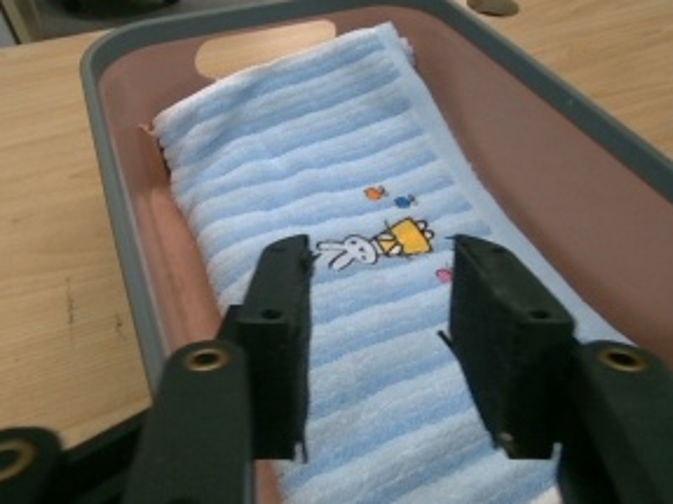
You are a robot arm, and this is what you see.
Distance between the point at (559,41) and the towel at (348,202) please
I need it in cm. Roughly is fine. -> The straight-line distance between the point at (559,41) and the towel at (348,202) is 29cm.
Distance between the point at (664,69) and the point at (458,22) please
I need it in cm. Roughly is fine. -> The straight-line distance between the point at (664,69) and the point at (458,22) is 25cm.
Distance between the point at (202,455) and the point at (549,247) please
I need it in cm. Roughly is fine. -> The straight-line distance between the point at (202,455) and the point at (549,247) is 23cm.
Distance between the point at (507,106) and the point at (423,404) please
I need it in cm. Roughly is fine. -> The straight-line distance between the point at (507,106) and the point at (423,404) is 15cm.
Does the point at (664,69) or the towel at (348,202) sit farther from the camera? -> Comparing the point at (664,69) with the towel at (348,202), the object at greater depth is the point at (664,69).
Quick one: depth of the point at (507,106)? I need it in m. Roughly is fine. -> The point at (507,106) lies at roughly 0.25m from the camera.
